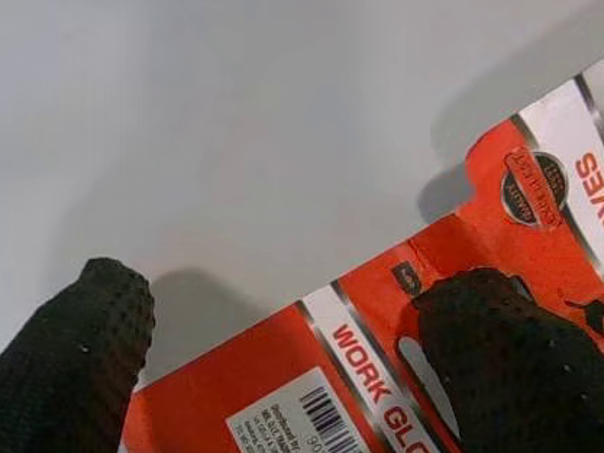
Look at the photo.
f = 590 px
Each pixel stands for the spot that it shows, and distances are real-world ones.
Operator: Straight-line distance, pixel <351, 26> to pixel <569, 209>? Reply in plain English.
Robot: They're about 6.0 centimeters apart.
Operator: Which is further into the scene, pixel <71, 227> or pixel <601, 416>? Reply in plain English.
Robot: Looks like pixel <71, 227>.
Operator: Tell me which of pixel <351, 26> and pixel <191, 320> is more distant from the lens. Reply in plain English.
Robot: Pixel <351, 26>, I'd say.
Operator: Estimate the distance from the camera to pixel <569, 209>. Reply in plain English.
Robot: Approximately 11.0 centimeters.
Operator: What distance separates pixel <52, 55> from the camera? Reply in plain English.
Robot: It's 13.2 centimeters away.
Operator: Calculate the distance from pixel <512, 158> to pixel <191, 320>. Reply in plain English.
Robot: They're about 6.8 centimeters apart.
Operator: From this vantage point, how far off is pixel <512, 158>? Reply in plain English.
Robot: Around 11.4 centimeters.
